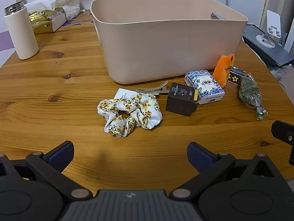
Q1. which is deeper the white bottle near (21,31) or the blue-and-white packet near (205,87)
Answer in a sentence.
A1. Of the white bottle near (21,31) and the blue-and-white packet near (205,87), the more remote from the camera is the white bottle.

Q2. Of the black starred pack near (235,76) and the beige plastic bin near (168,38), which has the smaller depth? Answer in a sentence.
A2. Between the black starred pack near (235,76) and the beige plastic bin near (168,38), the one that comes first in depth is the beige plastic bin.

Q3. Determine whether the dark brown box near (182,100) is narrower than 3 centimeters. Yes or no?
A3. No

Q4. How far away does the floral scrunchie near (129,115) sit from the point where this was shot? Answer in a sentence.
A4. The floral scrunchie near (129,115) appears at a camera distance of 23.9 centimeters.

